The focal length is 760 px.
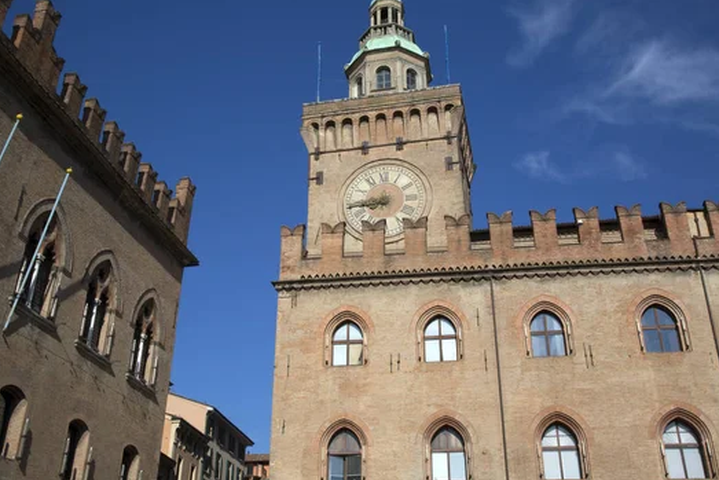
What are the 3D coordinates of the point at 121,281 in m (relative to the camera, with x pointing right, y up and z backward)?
(-7.00, -1.21, -22.25)

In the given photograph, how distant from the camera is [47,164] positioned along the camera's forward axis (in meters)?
19.0

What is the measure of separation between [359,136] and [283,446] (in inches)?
563

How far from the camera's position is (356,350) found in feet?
76.6

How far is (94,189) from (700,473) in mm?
18180

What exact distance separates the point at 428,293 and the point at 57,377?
429 inches

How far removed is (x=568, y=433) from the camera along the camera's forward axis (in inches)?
838

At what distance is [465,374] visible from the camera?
873 inches

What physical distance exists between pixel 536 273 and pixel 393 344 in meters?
4.87

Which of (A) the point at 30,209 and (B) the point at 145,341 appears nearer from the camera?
(A) the point at 30,209

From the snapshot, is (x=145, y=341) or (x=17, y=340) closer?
(x=17, y=340)

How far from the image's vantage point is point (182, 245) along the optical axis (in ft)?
85.5

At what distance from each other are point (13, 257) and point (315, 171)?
16.0 m

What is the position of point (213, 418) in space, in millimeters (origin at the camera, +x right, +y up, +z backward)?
(-9684, -11869, -50499)

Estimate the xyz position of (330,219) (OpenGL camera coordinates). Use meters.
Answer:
(-1.17, 0.84, -30.66)

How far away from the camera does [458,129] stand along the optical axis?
103ft

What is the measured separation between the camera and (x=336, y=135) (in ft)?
105

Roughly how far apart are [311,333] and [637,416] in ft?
31.7

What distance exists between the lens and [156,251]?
24788 mm

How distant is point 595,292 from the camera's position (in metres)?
22.8

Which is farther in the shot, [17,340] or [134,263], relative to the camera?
[134,263]
